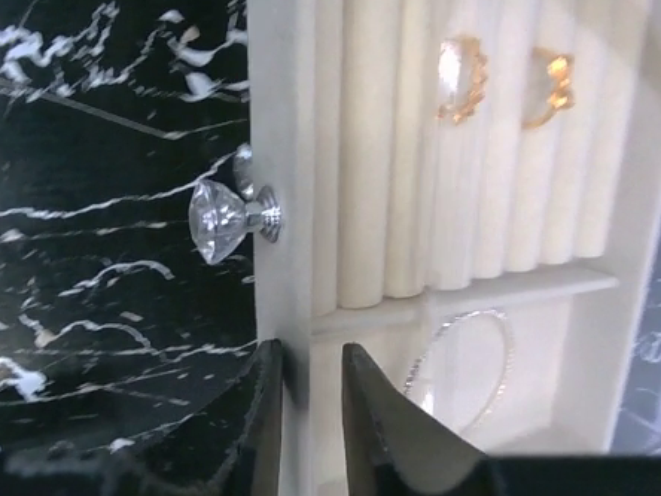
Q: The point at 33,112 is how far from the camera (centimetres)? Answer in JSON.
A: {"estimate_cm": 18.7}
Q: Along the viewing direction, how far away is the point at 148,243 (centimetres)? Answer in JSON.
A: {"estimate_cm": 21.7}
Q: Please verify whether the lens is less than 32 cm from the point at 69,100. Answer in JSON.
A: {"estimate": true}
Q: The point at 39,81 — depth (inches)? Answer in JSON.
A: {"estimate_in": 7.3}
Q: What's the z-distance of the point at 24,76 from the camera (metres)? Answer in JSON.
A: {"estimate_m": 0.182}
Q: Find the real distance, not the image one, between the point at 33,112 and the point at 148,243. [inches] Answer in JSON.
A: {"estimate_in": 2.3}
